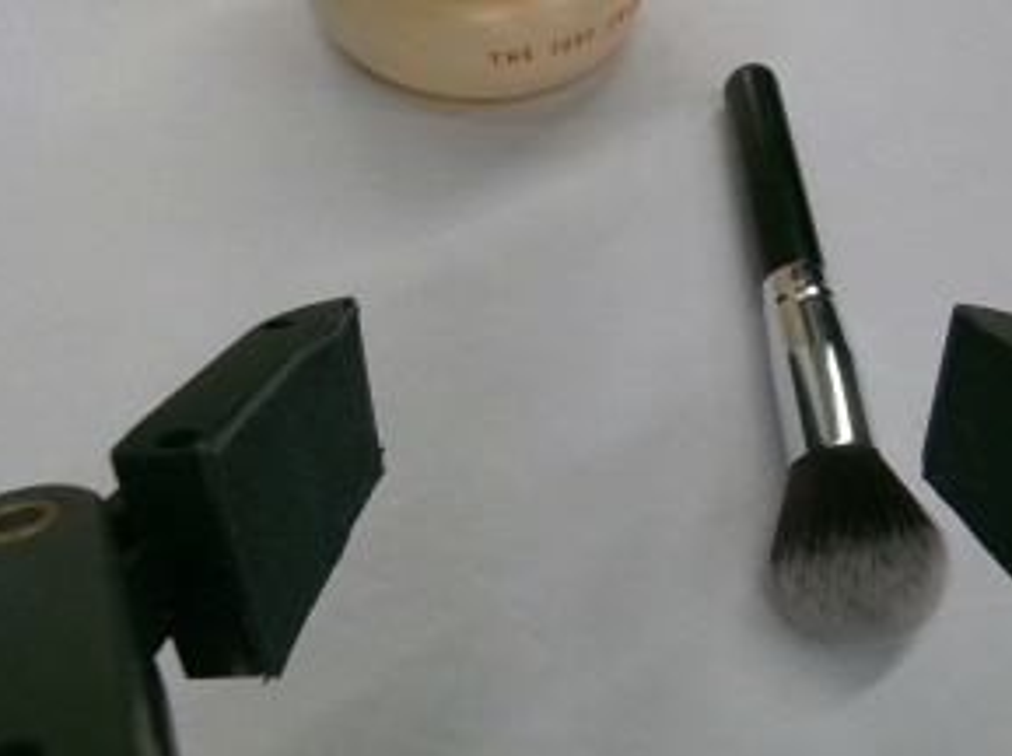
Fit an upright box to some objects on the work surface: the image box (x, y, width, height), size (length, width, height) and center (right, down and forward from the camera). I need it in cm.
- black makeup brush: [725, 63, 220, 577]; [16.1, 3.1, 2.4]; [7.2, -1.9, 17.9] cm

